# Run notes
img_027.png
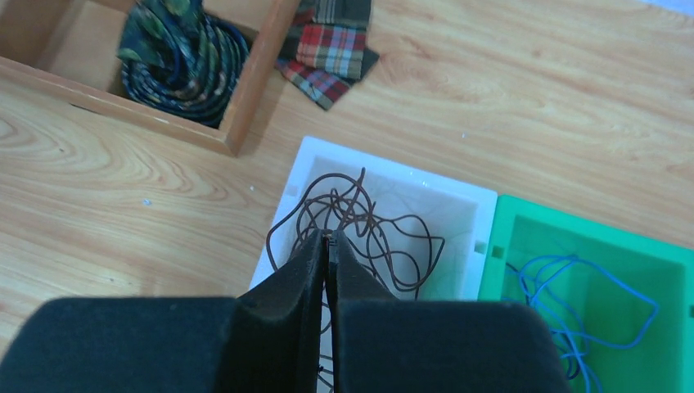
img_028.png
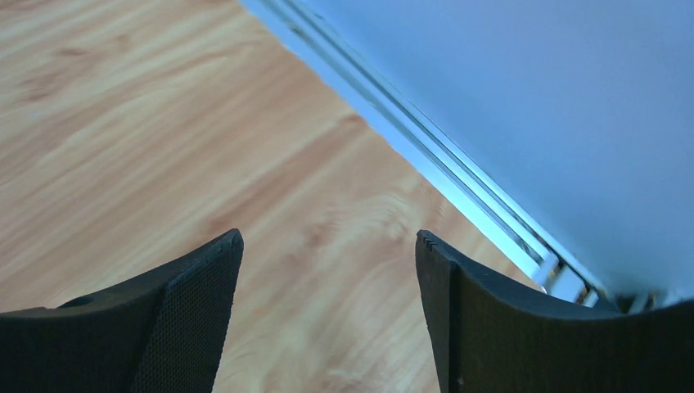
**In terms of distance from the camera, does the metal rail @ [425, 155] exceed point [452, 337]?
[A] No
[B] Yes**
[B] Yes

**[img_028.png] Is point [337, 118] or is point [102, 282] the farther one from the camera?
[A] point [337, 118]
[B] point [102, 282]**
[A] point [337, 118]

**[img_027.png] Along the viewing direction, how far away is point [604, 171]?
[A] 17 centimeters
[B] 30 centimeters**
[B] 30 centimeters

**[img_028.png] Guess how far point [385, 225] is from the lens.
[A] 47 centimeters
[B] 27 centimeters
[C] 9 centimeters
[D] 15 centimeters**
[B] 27 centimeters

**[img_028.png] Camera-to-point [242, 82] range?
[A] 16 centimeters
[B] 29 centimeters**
[B] 29 centimeters

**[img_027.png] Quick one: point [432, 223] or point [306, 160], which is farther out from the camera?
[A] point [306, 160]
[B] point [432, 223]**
[B] point [432, 223]

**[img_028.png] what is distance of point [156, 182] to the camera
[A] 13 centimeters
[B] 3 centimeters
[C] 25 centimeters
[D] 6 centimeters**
[C] 25 centimeters

